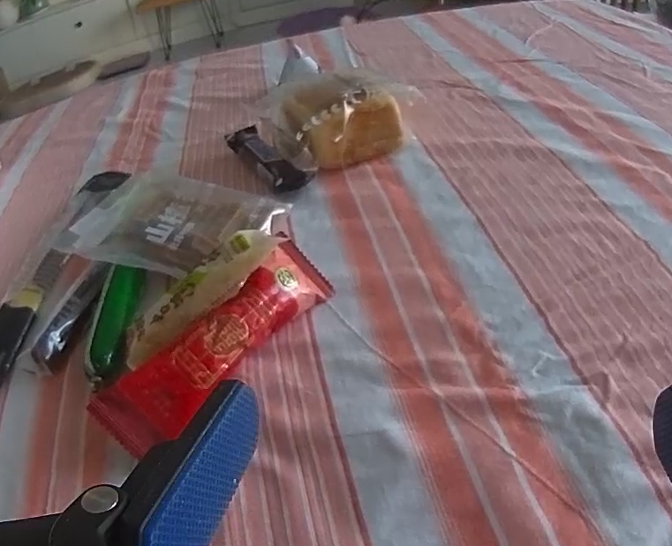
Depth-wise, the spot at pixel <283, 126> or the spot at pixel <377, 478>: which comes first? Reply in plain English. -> The closer one is the spot at pixel <377, 478>.
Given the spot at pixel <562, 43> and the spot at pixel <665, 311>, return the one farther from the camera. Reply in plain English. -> Looks like the spot at pixel <562, 43>.
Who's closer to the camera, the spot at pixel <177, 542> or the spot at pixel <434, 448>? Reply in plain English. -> The spot at pixel <177, 542> is nearer the lens.
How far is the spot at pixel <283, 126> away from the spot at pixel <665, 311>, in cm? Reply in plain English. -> It's about 28.6 centimetres.
